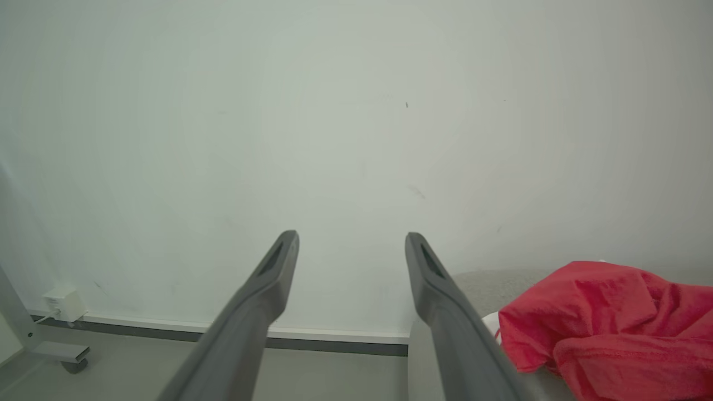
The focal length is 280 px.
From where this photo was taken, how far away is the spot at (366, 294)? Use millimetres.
650
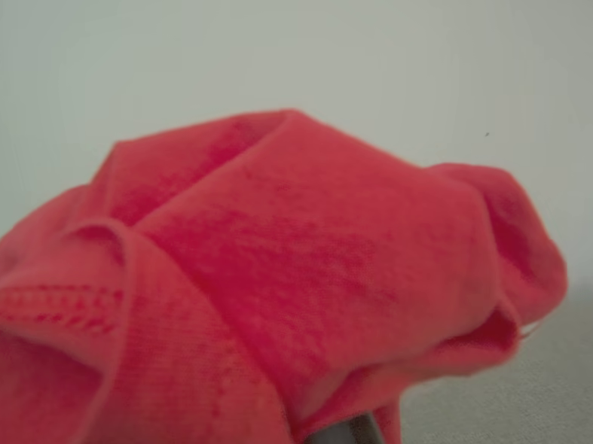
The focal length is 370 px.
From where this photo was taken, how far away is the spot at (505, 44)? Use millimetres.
426
